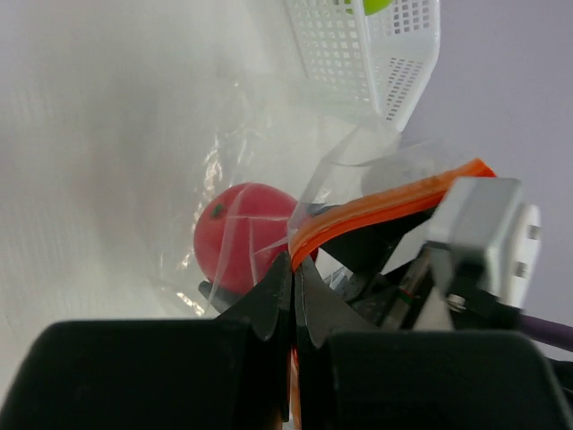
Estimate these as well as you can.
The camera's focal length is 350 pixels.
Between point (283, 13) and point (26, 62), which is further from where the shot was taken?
In this photo, of point (26, 62) and point (283, 13), the more distant one is point (283, 13).
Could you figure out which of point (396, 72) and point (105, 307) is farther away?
Of the pair point (396, 72) and point (105, 307), the one farther out is point (396, 72).
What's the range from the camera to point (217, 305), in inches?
From the lens, point (217, 305) is about 8.3in away.
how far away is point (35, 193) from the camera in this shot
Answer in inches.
In this image, the depth of point (35, 193) is roughly 8.5in.
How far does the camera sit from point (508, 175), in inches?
The z-distance from the camera to point (508, 175) is 24.9in.
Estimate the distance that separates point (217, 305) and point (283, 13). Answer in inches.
distance from point (217, 305) to point (283, 13) is roughly 12.9in
